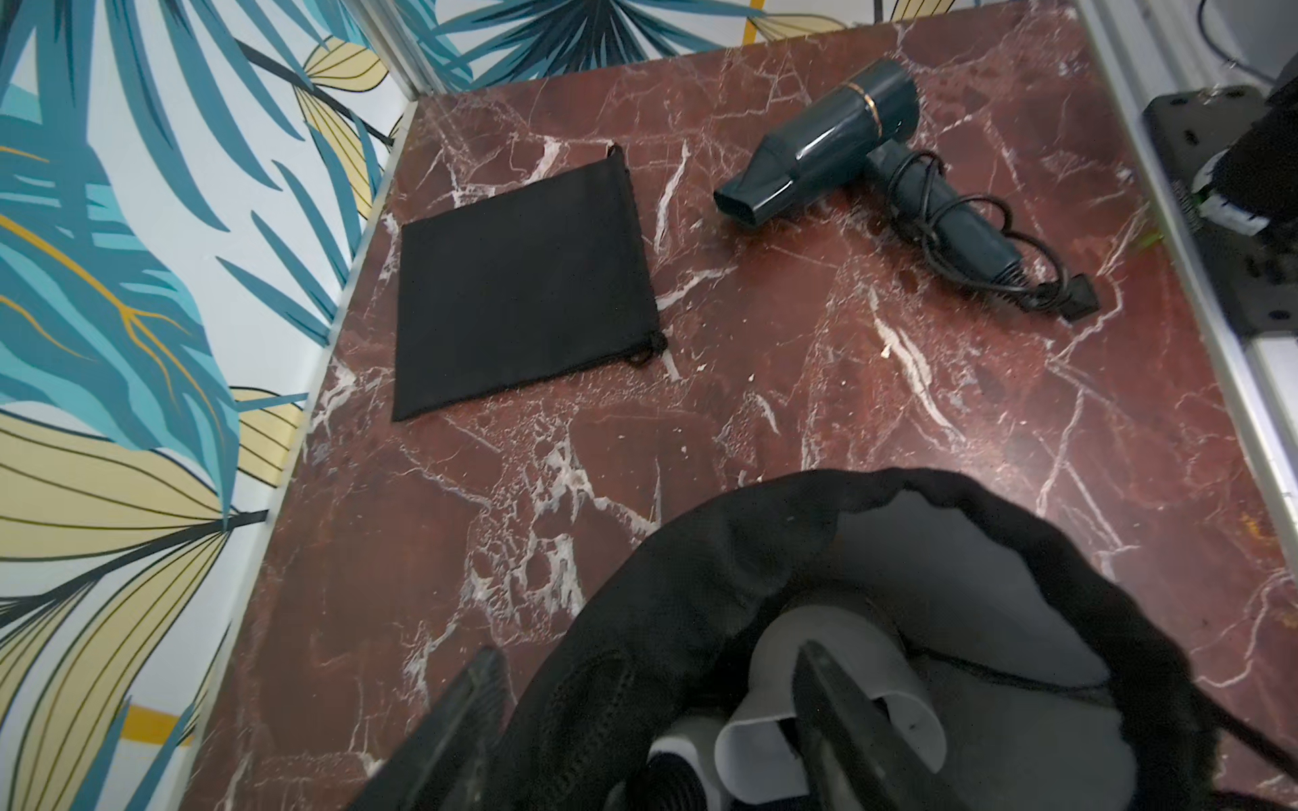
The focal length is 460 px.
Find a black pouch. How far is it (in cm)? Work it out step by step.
Location: (524, 302)
Opposite edges: (398, 309), (643, 250)
Size in pixels = sqrt((643 - 398)^2 + (309 - 250)^2) = 252 px
Actual size: about 24.5 cm
Distance = focal length * actual size / size in pixels = 460 * 24.5 / 252 = 44.7 cm
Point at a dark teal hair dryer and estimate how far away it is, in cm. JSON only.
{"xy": [840, 142], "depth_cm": 35.2}
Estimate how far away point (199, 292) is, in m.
0.378
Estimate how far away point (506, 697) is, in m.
0.311
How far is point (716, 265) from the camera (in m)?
0.402
